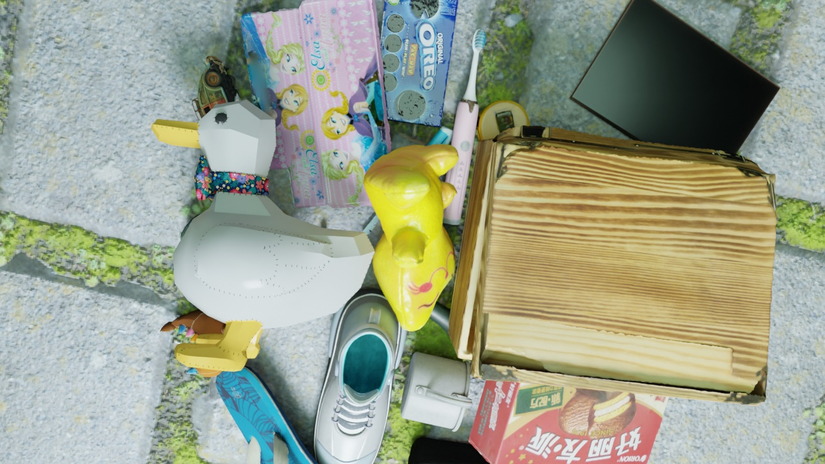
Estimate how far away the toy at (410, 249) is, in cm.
63.3
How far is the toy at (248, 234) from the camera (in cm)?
60.5
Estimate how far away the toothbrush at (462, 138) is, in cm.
68.0
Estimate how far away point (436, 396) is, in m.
0.66
